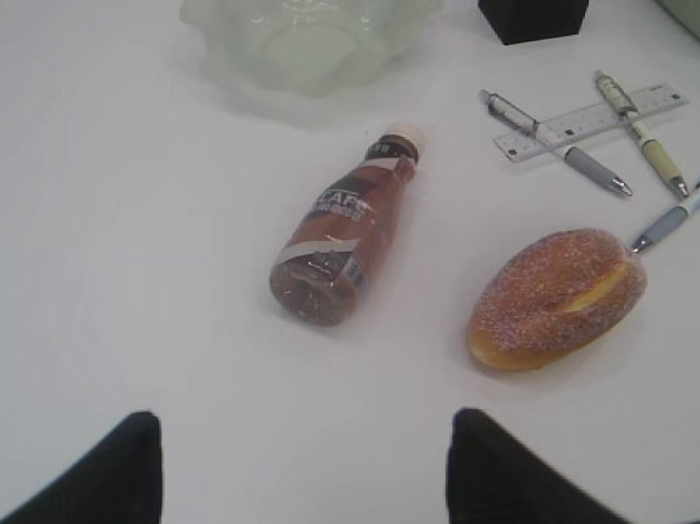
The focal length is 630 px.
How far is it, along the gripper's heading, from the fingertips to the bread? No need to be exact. About 22 centimeters
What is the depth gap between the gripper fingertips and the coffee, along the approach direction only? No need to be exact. About 26 centimeters
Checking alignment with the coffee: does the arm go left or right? Right
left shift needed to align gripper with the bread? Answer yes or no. No
